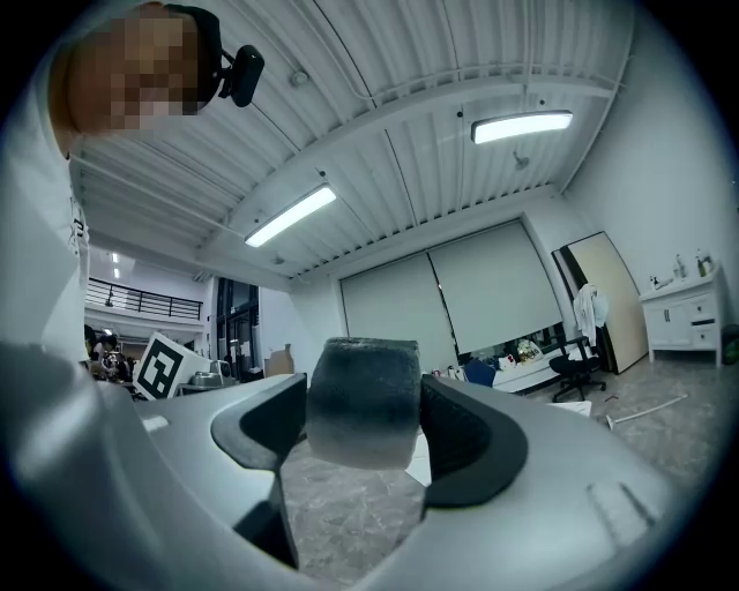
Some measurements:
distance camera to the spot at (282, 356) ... 358 cm.
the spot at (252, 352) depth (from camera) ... 457 cm.
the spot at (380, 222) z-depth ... 260 cm.
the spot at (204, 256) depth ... 200 cm.
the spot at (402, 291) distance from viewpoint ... 305 cm.
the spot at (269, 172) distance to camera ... 141 cm.
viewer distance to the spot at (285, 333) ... 373 cm.
